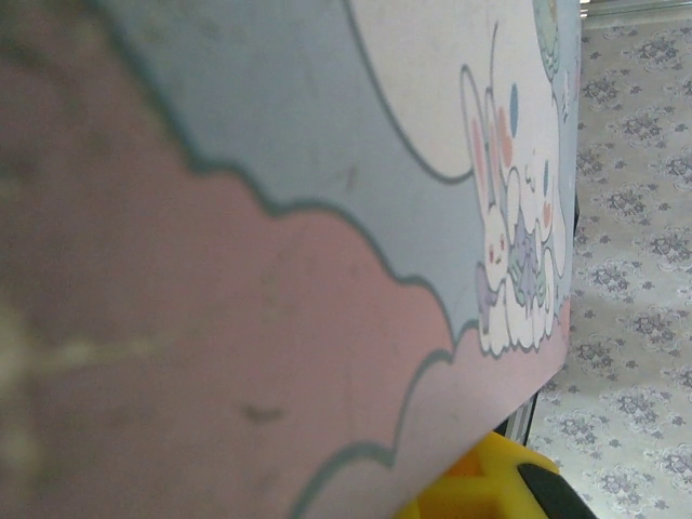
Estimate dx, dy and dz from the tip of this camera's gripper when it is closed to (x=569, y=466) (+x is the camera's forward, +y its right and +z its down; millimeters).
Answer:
(534, 324, 273)

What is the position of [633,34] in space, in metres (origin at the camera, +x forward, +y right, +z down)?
(0.649, 0.436, -0.350)

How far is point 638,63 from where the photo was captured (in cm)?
64.1

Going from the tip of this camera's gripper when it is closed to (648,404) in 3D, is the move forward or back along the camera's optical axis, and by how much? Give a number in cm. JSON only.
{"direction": "forward", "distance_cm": 49.6}

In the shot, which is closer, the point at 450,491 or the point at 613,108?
the point at 450,491

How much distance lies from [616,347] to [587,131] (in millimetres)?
337

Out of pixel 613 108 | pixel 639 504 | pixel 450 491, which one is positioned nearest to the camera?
pixel 450 491

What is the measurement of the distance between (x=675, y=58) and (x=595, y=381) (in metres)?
0.489

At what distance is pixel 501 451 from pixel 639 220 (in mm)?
690

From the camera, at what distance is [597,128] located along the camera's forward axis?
26.06 inches

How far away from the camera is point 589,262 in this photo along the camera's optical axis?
2.119 ft

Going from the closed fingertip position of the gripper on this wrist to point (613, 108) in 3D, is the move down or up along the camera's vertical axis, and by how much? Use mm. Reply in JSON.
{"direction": "up", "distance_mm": 270}

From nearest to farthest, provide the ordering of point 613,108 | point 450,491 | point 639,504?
point 450,491 < point 639,504 < point 613,108

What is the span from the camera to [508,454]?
0.211 feet

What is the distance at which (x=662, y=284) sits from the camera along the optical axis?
23.47 inches

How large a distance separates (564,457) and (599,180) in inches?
16.79

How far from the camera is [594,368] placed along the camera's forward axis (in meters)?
0.627

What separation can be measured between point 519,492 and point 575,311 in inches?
26.62

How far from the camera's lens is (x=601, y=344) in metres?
0.625

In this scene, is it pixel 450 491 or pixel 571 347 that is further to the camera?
pixel 571 347

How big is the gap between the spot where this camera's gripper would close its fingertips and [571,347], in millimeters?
654

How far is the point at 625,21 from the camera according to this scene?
0.655 meters

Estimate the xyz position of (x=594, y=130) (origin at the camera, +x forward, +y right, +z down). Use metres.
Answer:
(0.663, 0.383, -0.205)

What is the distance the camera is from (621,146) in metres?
0.641

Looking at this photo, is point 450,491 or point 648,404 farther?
point 648,404

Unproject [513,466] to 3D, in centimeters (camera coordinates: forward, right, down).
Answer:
(6.1, 2.4, 3.0)

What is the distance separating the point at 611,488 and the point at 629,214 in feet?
1.302
